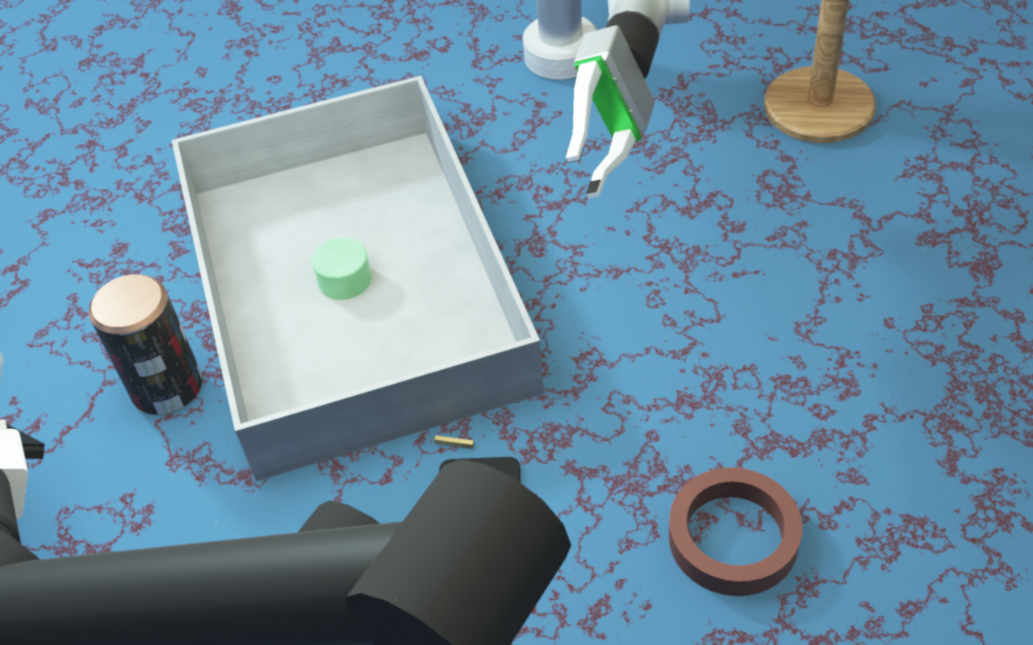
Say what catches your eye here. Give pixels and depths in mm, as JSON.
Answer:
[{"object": "can", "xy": [146, 343], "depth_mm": 1030}, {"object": "cylinder", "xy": [341, 268], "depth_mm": 1157}]

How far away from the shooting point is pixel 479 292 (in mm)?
1171

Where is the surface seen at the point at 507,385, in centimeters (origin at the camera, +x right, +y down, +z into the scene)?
(-0.8, 5.5, 106.6)

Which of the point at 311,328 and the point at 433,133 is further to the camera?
the point at 433,133

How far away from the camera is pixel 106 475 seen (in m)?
1.067

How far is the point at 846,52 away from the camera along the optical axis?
136.9 centimetres

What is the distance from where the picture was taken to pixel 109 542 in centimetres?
102.3

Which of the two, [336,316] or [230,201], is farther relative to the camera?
[230,201]

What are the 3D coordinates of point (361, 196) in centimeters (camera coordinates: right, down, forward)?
(-15.9, -13.0, 126.8)

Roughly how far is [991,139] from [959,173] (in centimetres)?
6.4

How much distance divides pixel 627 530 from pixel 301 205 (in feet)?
1.645

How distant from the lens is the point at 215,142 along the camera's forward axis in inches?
49.10

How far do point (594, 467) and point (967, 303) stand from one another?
38.3cm

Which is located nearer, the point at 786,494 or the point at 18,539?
the point at 18,539

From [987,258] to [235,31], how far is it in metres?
0.888

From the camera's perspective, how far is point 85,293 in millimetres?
1209

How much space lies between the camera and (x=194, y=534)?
3.352ft

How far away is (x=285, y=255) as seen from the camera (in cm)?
122.0
